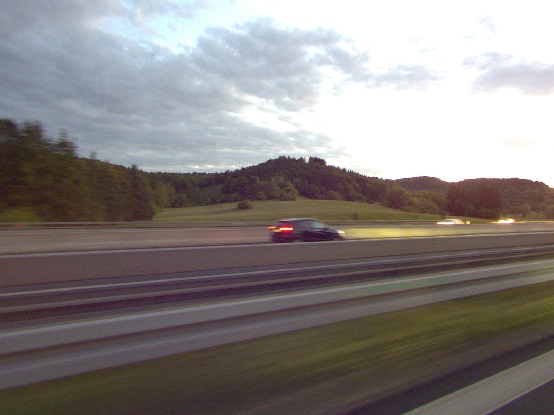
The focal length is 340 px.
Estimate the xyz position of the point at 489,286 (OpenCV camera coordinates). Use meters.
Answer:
(2.87, 1.02, 4.67)

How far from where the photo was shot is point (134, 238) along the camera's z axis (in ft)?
56.0

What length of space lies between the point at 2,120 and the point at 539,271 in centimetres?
8227

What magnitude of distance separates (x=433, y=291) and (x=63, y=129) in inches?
3010

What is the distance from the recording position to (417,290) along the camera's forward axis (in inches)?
155

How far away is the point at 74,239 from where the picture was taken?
15677 mm

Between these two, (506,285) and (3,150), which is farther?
(3,150)

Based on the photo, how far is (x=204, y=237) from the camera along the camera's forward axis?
19.0 m

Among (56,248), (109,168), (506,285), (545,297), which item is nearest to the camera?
(506,285)

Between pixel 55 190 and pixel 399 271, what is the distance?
69.3 metres

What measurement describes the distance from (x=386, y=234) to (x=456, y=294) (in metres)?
23.4

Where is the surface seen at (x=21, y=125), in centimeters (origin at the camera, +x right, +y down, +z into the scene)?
(-4800, -1490, 6295)

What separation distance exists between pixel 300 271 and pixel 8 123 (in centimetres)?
7950

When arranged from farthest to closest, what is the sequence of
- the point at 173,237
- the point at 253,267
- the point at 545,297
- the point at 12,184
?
the point at 12,184 > the point at 173,237 > the point at 545,297 > the point at 253,267

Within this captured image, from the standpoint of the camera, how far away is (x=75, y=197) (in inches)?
2525

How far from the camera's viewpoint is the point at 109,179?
256 ft

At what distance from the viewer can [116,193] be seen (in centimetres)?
7881

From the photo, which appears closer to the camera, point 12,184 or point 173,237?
point 173,237

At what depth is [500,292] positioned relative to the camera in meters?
5.52

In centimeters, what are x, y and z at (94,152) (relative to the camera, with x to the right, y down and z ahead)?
(-4115, -1190, 7592)

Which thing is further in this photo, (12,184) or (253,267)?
(12,184)

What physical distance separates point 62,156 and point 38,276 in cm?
6488

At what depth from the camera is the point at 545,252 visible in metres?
11.9
